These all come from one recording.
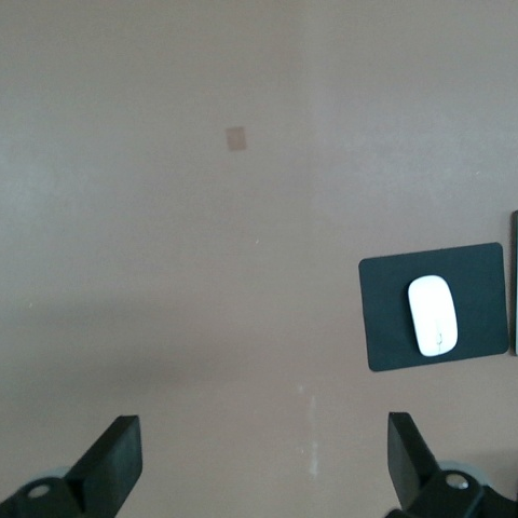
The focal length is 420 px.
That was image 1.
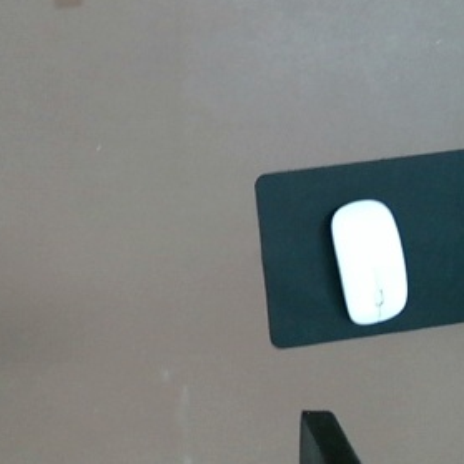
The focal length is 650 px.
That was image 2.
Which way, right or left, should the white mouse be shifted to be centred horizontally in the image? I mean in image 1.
left
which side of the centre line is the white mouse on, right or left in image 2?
right
